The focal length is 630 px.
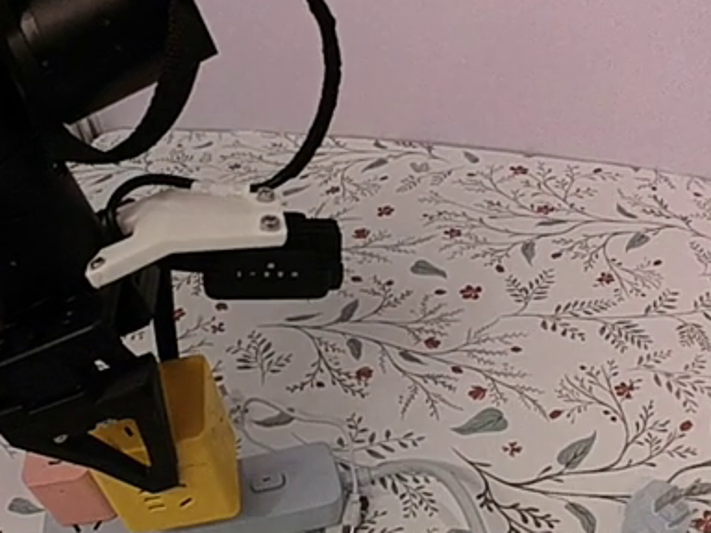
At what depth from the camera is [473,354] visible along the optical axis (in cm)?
42.3

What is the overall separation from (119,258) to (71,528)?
0.19 meters

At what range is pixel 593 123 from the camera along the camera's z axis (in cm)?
58.7

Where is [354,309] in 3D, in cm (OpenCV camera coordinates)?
(-0.1, 3.3, 47.8)

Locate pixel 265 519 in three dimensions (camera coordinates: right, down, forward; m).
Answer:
(-0.045, 0.132, 0.309)

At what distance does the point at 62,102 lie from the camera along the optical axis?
0.595 ft

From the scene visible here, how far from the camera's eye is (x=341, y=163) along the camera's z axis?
2.205ft

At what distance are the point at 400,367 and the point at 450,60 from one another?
0.34 meters

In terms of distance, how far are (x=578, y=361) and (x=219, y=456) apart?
0.25m

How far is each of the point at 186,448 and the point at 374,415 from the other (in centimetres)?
16.1

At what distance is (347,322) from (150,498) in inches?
8.93

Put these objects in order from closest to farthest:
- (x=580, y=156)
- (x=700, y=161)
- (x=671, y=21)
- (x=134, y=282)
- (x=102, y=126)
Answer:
(x=134, y=282)
(x=671, y=21)
(x=700, y=161)
(x=580, y=156)
(x=102, y=126)

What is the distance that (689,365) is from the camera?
383 millimetres

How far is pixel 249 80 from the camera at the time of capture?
73.5 cm

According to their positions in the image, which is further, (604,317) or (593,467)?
(604,317)

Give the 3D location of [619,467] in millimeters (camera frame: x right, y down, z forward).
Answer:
(155, 113, 333)

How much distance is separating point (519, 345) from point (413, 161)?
0.29 m

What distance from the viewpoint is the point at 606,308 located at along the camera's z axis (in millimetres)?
439

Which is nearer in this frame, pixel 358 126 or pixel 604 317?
pixel 604 317

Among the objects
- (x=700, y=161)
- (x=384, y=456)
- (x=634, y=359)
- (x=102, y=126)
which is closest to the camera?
(x=384, y=456)

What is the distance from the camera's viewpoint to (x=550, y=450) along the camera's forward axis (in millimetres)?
350

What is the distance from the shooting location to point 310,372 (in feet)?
1.41

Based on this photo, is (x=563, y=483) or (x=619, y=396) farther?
(x=619, y=396)
